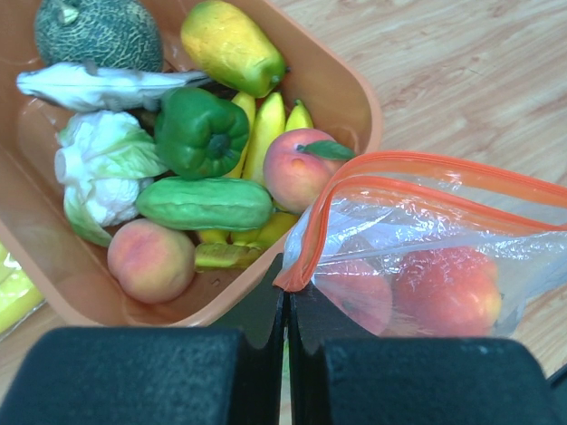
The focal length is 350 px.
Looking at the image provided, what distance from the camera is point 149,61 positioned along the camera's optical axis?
0.370 m

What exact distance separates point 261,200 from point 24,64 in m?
0.327

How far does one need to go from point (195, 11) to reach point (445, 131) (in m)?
0.335

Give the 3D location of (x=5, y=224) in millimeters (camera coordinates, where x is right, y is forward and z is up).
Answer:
(-184, 235, -8)

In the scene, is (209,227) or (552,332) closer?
(209,227)

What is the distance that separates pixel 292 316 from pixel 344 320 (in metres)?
0.012

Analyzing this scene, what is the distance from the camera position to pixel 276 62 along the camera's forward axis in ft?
0.998

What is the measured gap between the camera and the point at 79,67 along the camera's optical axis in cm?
30.4

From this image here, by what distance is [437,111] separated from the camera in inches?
18.61

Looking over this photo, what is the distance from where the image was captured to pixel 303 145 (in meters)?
0.297

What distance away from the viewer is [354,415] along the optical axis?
28 millimetres

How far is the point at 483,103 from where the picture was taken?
479mm

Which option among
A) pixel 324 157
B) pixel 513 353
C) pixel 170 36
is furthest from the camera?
pixel 170 36

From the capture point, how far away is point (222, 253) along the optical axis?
276 millimetres

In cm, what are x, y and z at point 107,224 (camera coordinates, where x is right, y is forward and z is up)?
(-16.8, 33.7, -1.1)

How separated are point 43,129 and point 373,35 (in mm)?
457

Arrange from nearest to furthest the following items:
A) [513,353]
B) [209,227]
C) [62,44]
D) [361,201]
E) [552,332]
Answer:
[513,353] → [361,201] → [209,227] → [62,44] → [552,332]

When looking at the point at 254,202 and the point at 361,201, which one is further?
the point at 254,202

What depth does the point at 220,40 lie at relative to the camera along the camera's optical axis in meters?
0.300

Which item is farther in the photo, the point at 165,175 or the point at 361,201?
the point at 165,175

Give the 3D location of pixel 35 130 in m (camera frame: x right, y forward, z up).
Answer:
(-0.294, 0.421, 0.098)

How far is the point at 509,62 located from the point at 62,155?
584mm

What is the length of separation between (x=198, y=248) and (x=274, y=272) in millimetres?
177
